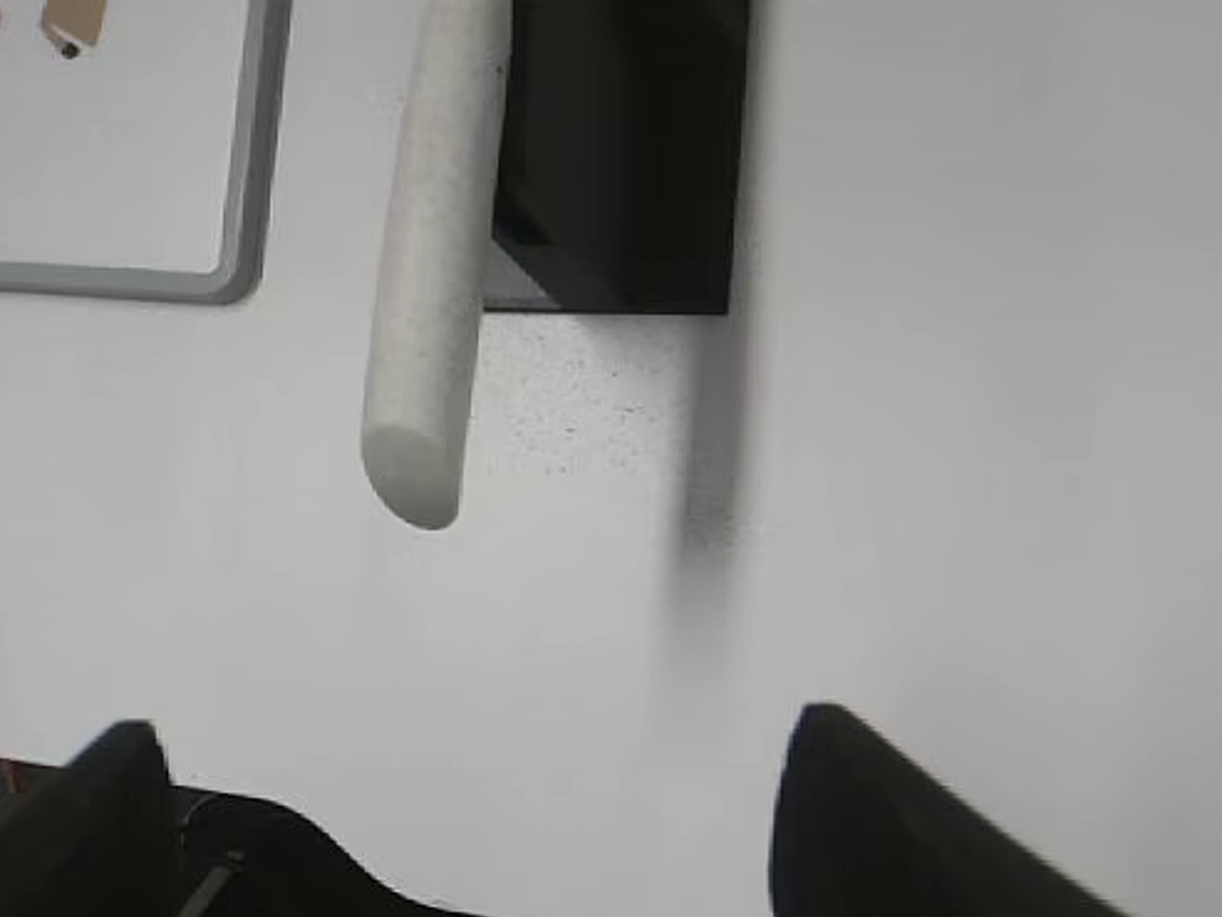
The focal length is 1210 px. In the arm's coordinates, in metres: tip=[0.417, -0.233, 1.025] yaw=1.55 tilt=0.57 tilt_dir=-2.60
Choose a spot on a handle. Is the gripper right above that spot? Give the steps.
Handle: pixel (444, 187)
Where the gripper would land: (736, 673)
Error right in the picture ≈ -0.038 m
Error up in the picture ≈ 0.098 m
Picture right, in the arm's axes = (cos(yaw), sin(yaw)) = (cos(1.55), sin(1.55)) = (0.021, 1.000)
Picture up, in the arm's axes = (-sin(yaw), cos(yaw)) = (-1.000, 0.021)
Move = error right × picture right + error up × picture up = -0.038 × (0.021, 1.000) + 0.098 × (-1.000, 0.021) = (-0.099, -0.036) m
Target = tip + move = (0.417, -0.233) + (-0.099, -0.036) = (0.318, -0.269) m
Length of the move = √((-0.099)² + (-0.036)²) = 0.105 m
Lined up (within 0.02 m)? 0.105 ≥ 0.02, so no
